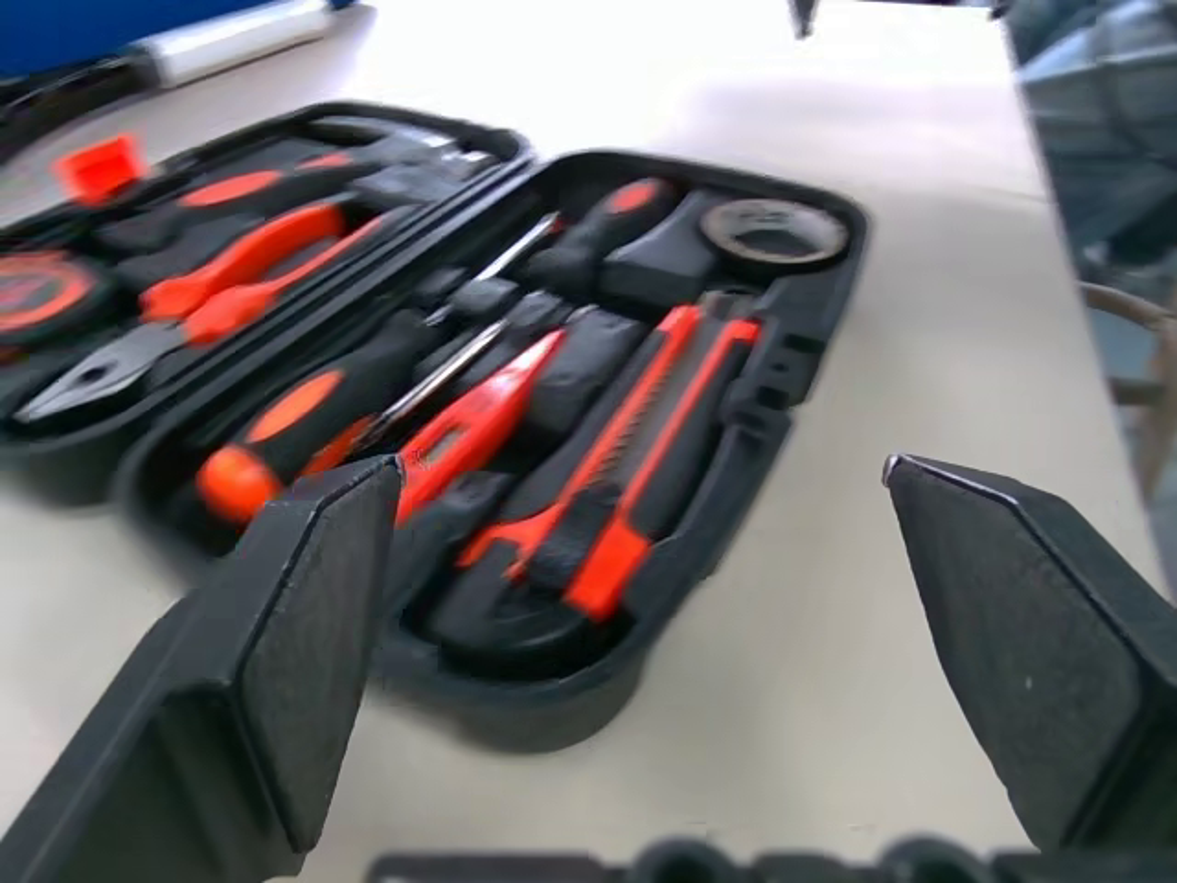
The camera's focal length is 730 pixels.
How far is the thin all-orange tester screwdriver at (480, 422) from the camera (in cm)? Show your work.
Actual size ≈ 1.8 cm
Edges: (460, 395), (499, 447)
Size in the image = sqrt((499 - 460)^2 + (447 - 395)^2) = 65 px
Distance from the camera = focal length * actual size / size in the image = 730 * 1.8 / 65 = 20.2 cm
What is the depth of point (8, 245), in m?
0.261
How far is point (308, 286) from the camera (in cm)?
23.0
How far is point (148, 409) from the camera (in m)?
0.189
